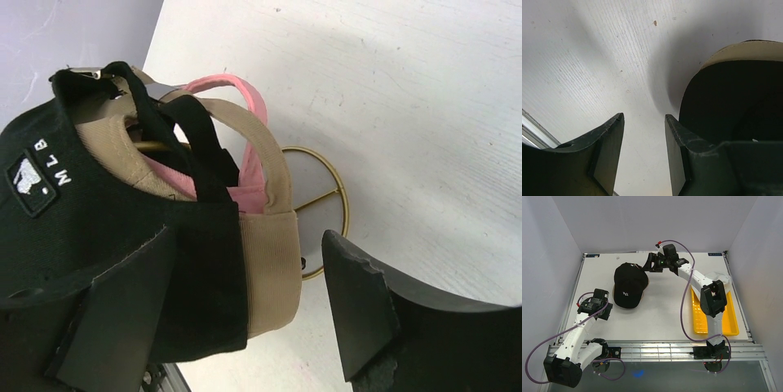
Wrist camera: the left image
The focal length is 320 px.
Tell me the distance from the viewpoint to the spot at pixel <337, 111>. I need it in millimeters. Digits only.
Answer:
312
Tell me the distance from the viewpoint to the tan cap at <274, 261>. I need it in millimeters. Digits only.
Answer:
175
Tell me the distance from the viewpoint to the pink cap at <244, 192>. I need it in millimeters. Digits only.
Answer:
175
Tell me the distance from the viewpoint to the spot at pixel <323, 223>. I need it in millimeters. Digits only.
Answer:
321
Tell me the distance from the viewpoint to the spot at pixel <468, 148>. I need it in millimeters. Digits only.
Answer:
239
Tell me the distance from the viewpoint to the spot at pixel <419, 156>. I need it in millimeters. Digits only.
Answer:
262
